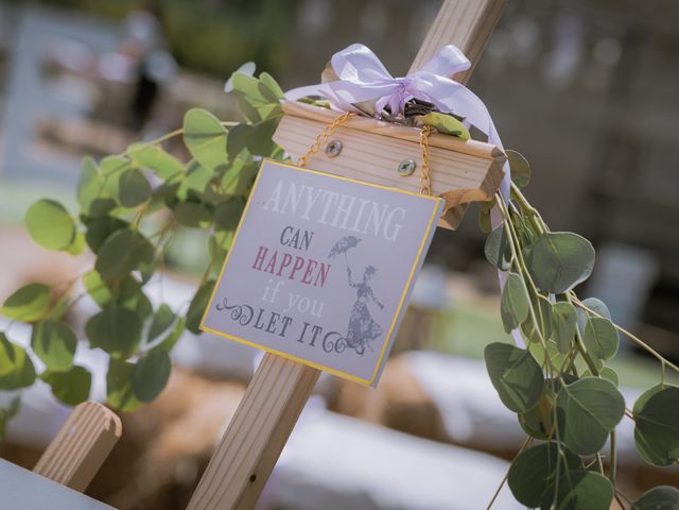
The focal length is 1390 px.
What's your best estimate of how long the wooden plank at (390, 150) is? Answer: Looks like 15.5 cm.
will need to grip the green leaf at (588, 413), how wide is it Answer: Close to 4.9 cm.
